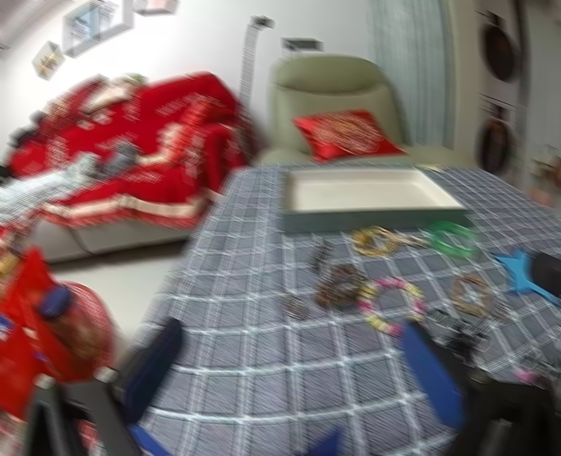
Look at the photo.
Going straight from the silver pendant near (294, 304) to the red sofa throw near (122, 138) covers 1.757 m.
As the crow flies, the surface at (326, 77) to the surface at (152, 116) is 1.122 m.
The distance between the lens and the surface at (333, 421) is 0.132 m.
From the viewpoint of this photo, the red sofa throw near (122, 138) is 1.424 m away.
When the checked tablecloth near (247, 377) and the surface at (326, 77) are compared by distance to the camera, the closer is the checked tablecloth near (247, 377).
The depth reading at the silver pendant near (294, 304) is 0.233 m.
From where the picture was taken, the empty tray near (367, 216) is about 0.324 m away.
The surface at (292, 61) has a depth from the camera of 1.292 m.
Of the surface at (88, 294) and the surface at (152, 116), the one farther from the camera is the surface at (152, 116).
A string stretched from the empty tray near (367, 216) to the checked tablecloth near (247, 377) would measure 0.245 m.
